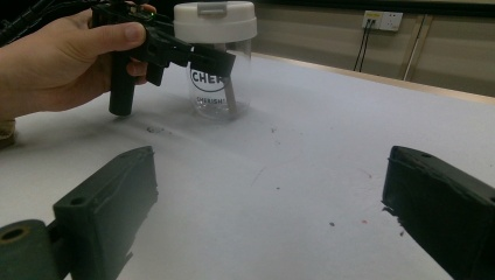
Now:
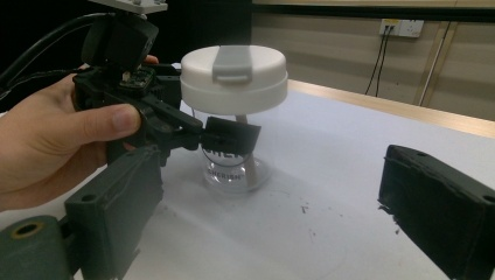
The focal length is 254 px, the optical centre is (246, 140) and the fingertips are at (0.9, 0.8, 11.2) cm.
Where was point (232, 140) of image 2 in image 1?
[213, 60]
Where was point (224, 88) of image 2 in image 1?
[206, 20]
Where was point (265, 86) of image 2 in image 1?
[237, 21]
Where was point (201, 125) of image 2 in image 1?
[190, 47]
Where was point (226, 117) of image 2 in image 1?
[208, 46]
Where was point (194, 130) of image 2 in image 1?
[185, 48]
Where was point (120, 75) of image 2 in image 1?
[129, 8]
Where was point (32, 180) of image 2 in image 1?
[59, 81]
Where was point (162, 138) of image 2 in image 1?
[162, 46]
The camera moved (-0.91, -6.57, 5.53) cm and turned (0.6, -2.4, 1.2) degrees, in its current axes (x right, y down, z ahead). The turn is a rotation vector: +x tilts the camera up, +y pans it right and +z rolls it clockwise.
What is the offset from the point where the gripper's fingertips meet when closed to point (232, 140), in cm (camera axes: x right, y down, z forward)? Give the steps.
Match in image 1: (213, 60)
Lens distortion: small
With the camera's turn undone = (213, 60) rotated by (-0.6, 2.4, -1.2) degrees = (222, 64)
Parallax in y = 64 − 140 = -76 px
Pixels from centre = 64 − 140 = -76 px
Depth = (focal length × move down − pixels from centre × move ahead) ÷ parallax = (254 × (-6.57) − (-76) × 5.53) ÷ (-76) = (-1668.78 − (-420.28)) ÷ (-76) = -1248.5 ÷ (-76) = 16.4 cm
Right of the camera = (x − centre x) × depth ÷ focal length = (232 − 246) × 16.4 ÷ 254 = -0.9 cm
Down from the camera = (y − centre y) × depth ÷ focal length = (140 − 140) × 16.4 ÷ 254 = 0.0 cm
From the fingertips = (right, down, depth) − fingertips = (-0.9, 0.0, 16.4) − (0.9, 0.8, 11.2) = (-1.8, -0.8, 5.2) cm
Between the fingers? no
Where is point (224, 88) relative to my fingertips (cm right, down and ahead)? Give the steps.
Match in image 1: (206, 20)
Lens distortion: small
With the camera's turn undone = (206, 20) rotated by (-0.6, 2.4, -1.2) degrees = (215, 25)
Parallax in y = 25 − 88 = -63 px
Pixels from centre = 25 − 140 = -115 px
Depth = (focal length × move down − pixels from centre × move ahead) ÷ parallax = (254 × (-6.57) − (-115) × 5.53) ÷ (-63) = (-1668.78 − (-635.95)) ÷ (-63) = -1032.83 ÷ (-63) = 16.4 cm
Right of the camera = (x − centre x) × depth ÷ focal length = (224 − 246) × 16.4 ÷ 254 = -1.4 cm
Down from the camera = (y − centre y) × depth ÷ focal length = (88 − 140) × 16.4 ÷ 254 = -3.4 cm
From the fingertips = (right, down, depth) − fingertips = (-1.4, -3.4, 16.4) − (0.9, 0.8, 11.2) = (-2.3, -4.2, 5.2) cm
Between the fingers? no
